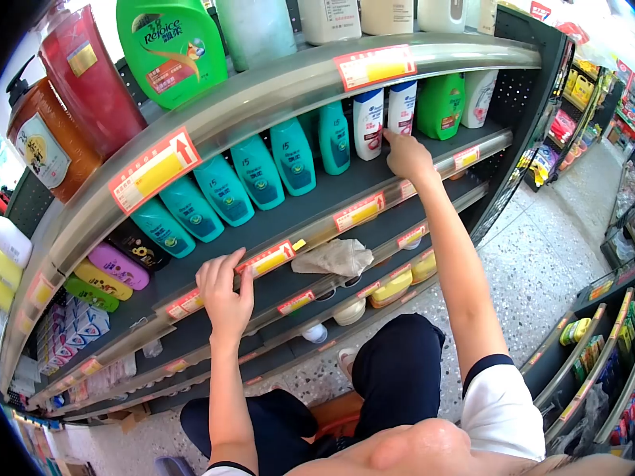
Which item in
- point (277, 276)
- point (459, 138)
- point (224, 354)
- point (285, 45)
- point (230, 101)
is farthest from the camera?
point (277, 276)

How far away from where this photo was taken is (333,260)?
0.559 m

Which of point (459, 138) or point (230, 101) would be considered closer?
point (230, 101)

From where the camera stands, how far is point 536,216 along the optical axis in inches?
53.60

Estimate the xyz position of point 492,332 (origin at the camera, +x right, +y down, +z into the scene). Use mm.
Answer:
(219, 120, 233)

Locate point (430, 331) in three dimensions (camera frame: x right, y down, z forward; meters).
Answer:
(0.212, 0.179, 0.404)

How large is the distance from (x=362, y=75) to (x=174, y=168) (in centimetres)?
19.5

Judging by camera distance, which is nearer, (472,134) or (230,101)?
(230,101)

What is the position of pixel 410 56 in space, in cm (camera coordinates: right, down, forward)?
(9.6, -20.0, 19.7)

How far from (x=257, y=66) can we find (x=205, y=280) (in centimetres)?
28.7

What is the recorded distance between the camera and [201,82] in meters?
0.208

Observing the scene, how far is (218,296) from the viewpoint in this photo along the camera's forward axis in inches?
11.86

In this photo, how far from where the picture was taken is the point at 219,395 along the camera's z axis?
30.5cm

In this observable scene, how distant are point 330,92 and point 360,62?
0.045 meters

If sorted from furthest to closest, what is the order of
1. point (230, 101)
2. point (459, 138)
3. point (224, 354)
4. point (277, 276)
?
1. point (277, 276)
2. point (459, 138)
3. point (224, 354)
4. point (230, 101)

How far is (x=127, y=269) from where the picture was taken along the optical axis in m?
0.354

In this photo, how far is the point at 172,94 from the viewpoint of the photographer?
0.200 meters

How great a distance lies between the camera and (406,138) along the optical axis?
1.187ft

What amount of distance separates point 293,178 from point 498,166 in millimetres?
633

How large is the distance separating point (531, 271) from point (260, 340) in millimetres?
1719

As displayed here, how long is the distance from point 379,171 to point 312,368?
1.101 m

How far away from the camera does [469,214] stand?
74.8 centimetres
